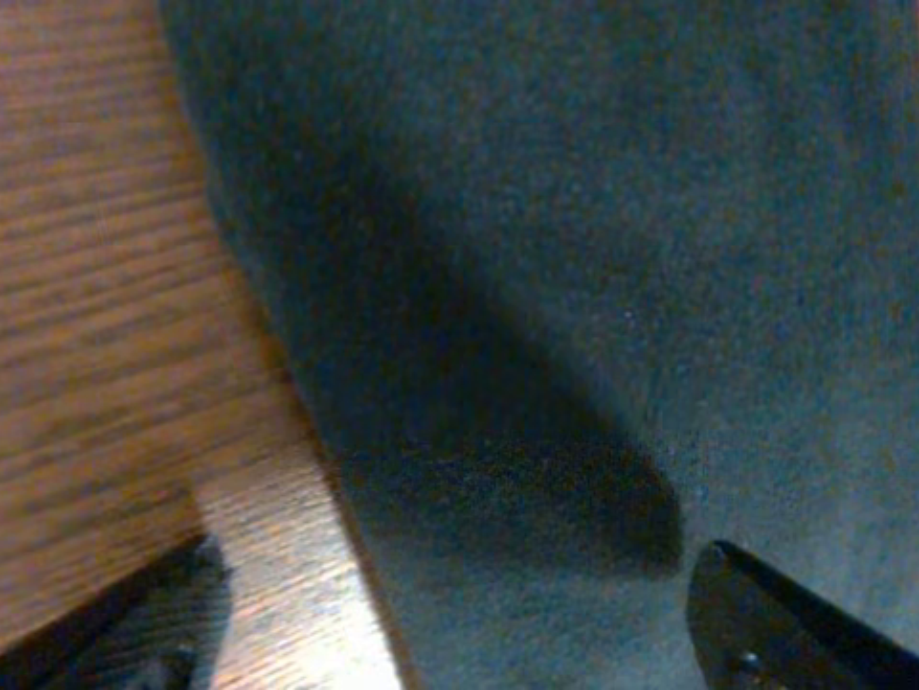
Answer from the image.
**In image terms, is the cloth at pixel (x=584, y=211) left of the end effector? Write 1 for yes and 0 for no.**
0

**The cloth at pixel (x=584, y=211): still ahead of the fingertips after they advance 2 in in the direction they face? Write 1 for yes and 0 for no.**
0

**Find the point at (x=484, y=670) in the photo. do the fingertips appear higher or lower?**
higher

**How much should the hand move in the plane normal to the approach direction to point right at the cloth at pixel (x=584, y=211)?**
0.9 in right, 1.8 in up

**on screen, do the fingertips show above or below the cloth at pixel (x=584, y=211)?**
below

